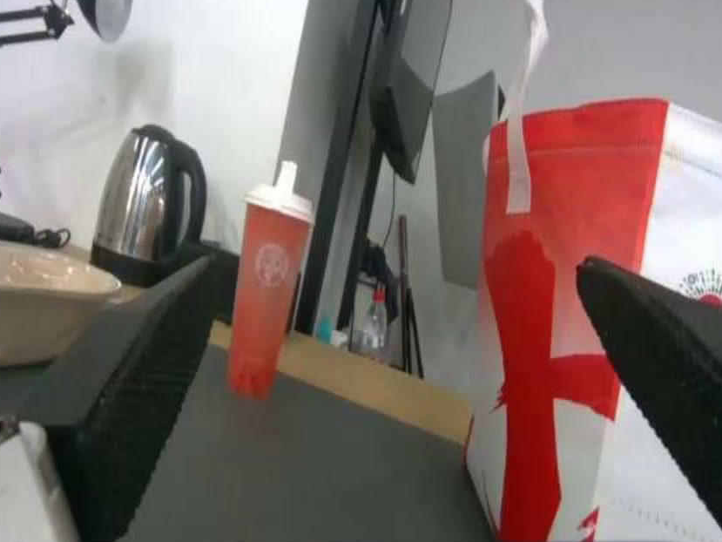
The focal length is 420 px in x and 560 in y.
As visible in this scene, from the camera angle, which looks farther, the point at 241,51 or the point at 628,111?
the point at 241,51

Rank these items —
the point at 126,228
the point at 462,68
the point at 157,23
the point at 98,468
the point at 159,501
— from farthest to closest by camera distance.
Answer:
the point at 462,68 > the point at 157,23 > the point at 126,228 > the point at 159,501 > the point at 98,468

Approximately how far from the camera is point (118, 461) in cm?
7.6

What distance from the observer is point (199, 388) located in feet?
1.612

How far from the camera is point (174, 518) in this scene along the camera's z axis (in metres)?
0.293

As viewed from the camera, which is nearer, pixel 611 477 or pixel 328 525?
pixel 611 477

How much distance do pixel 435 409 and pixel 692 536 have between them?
0.493 metres

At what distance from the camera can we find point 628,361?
0.335 ft

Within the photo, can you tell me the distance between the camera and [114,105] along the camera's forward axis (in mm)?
970

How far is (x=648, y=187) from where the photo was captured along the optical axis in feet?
0.858

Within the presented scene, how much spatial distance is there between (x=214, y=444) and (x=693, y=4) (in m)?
3.115

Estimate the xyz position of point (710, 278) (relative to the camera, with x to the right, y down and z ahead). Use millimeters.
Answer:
(212, 3, 252)

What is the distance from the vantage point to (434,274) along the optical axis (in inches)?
114.23

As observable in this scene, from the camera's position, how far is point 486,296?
0.376 m

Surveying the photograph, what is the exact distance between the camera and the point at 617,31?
96.74 inches

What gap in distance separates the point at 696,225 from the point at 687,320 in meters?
0.222

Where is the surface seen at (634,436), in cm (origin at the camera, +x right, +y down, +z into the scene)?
(16.4, 7.5, 25.1)

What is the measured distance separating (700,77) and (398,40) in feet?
8.128

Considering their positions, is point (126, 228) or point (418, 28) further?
point (418, 28)

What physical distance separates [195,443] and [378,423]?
10.28 inches

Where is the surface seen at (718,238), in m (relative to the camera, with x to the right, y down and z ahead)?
(0.219, -0.015, 0.255)

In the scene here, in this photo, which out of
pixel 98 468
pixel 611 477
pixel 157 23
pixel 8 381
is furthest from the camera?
pixel 157 23

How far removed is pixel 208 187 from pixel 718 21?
2.902 m
